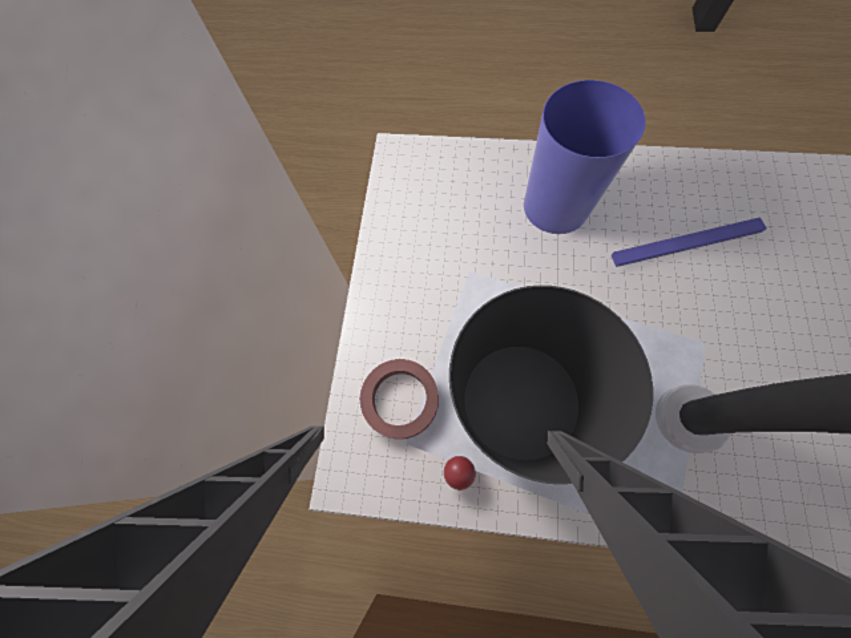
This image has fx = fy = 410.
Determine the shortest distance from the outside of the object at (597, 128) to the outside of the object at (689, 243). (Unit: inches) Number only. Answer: 2.6
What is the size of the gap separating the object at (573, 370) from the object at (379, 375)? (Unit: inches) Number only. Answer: 1.3
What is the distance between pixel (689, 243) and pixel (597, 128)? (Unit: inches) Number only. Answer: 9.2
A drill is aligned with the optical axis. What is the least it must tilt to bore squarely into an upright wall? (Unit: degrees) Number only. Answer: 70
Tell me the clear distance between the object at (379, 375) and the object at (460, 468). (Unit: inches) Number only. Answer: 2.0
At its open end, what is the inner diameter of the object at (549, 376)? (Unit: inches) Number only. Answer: 8.0
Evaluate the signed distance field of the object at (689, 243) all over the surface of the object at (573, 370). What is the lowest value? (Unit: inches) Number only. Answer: 7.1
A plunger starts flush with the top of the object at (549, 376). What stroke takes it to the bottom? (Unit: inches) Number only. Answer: 6.8
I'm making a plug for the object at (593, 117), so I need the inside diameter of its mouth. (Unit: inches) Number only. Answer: 4.9
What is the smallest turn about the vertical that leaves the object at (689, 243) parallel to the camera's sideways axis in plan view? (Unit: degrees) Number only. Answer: 13
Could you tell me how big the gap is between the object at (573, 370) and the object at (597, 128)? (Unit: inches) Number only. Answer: 6.7
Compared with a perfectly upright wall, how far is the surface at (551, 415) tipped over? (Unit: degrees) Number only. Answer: 90
